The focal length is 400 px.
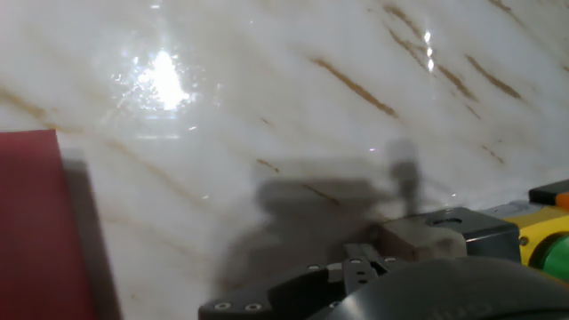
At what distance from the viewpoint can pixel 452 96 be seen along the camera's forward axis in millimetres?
362

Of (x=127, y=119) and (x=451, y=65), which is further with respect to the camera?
(x=451, y=65)

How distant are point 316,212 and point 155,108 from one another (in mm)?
157

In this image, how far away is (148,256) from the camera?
323mm

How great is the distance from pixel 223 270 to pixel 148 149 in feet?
0.38

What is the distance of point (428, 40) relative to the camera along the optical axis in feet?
1.16

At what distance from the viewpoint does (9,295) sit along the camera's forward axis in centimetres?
21.6

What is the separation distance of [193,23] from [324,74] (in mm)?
113

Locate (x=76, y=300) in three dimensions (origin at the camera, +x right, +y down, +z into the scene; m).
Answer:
(-0.153, 0.099, 0.288)

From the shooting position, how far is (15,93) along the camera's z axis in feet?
0.97

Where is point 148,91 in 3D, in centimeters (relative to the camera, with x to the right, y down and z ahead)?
(-11.0, -5.5, 31.3)

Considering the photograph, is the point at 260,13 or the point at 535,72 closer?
the point at 260,13

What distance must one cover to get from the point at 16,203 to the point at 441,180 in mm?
326

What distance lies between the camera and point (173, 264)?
32.7 centimetres

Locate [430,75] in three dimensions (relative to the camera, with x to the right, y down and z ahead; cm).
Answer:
(12.4, -7.7, 35.7)

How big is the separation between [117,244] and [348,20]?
26.1 cm

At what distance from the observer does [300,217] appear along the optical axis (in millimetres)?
344

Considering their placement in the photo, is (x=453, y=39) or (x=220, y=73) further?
(x=453, y=39)

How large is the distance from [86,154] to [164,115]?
0.212ft

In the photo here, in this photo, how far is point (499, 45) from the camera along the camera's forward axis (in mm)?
368

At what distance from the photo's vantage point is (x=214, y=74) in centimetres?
32.1
